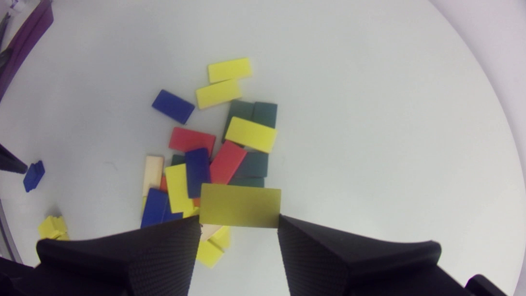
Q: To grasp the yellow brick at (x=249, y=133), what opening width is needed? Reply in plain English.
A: It's about 2.1 cm across.
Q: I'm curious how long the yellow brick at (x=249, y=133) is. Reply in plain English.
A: I make the yellow brick at (x=249, y=133) about 4.2 cm.
